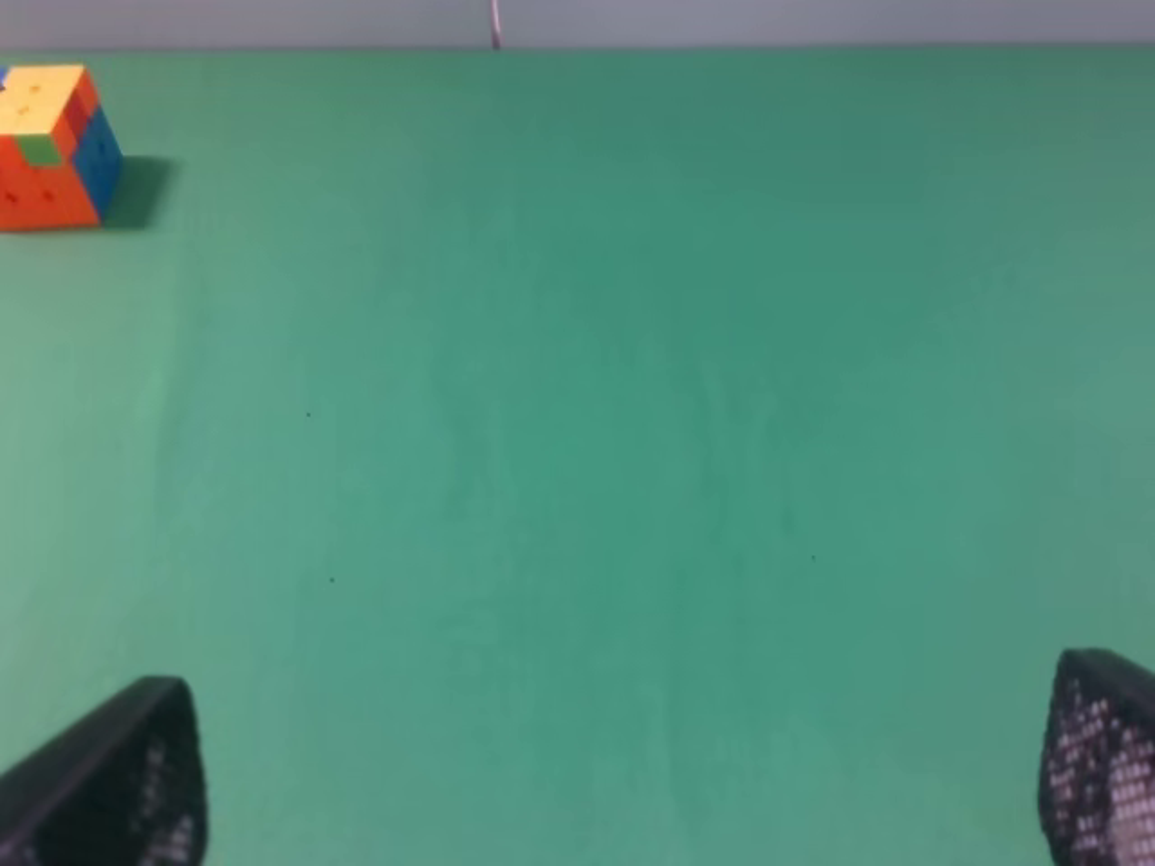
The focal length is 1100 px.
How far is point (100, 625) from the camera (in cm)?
41.2
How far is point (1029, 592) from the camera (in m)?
0.42
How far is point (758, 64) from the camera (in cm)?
66.4
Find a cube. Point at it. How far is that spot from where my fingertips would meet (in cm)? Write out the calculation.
Where the fingertips would meet: pixel (603, 708), depth ≈ 12.0 cm
Cube: pixel (62, 157), depth ≈ 52.5 cm
Ahead = object depth − fingertip depth = 52.5 − 12.0 = 40.5 cm
Right of the fingertips ≈ -24.8 cm
Down from the fingertips ≈ -16.1 cm
Distance = √(ahead² + right² + down²) = √(40.5² + (-24.8)² + (-16.1)²) = 50.1 cm
